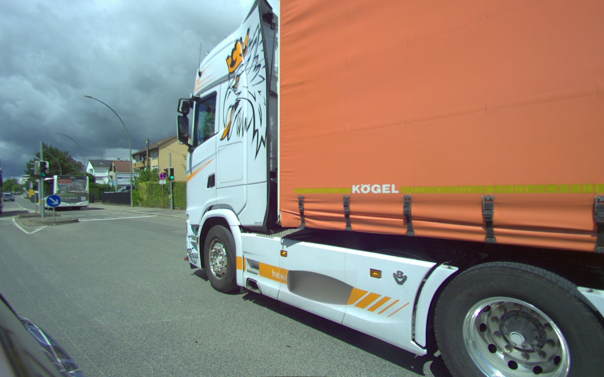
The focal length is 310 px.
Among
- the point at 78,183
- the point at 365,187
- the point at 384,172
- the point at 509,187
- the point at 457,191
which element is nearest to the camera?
the point at 509,187

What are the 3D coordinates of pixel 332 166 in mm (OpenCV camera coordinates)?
(522, -295, 4590)

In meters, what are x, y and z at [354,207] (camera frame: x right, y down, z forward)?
(0.92, 0.32, 5.07)

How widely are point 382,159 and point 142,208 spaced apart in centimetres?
2949

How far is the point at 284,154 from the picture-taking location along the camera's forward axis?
3558 millimetres

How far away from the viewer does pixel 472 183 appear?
2.04m

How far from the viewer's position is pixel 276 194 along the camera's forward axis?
3614 millimetres

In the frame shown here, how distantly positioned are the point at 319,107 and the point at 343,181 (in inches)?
77.8

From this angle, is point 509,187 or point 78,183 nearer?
point 509,187

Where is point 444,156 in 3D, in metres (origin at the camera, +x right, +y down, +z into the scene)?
(1.04, -0.21, 2.21)

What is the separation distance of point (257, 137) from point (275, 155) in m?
0.42

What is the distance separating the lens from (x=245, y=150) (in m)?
4.07

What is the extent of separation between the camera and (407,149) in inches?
94.7

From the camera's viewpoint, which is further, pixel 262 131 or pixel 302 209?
pixel 262 131

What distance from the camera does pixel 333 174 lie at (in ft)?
15.2

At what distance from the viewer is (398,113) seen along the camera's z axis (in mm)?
2443

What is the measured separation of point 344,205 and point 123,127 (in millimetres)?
30995

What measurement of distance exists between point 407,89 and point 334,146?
88.5 inches

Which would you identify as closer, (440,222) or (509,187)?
(509,187)

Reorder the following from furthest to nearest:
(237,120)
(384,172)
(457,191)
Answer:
(237,120) > (384,172) > (457,191)

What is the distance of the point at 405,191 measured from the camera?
2409mm

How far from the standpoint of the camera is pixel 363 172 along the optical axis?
2.98m

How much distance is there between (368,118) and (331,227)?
6.69 ft
